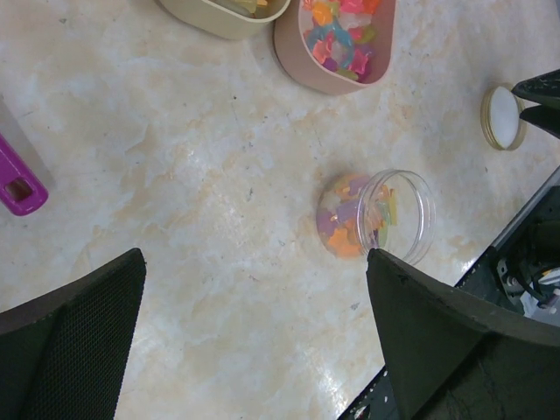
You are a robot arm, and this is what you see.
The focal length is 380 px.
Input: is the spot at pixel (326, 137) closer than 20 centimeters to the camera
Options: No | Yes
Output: No
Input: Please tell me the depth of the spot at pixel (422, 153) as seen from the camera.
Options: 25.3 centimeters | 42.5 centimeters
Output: 42.5 centimeters
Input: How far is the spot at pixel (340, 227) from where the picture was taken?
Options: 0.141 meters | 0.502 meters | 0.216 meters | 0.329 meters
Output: 0.329 meters
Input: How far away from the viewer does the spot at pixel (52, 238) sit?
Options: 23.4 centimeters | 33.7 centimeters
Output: 23.4 centimeters
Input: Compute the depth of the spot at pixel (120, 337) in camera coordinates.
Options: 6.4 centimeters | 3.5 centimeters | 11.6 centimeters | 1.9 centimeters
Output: 11.6 centimeters
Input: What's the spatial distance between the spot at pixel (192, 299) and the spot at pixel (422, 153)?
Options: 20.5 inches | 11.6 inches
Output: 11.6 inches
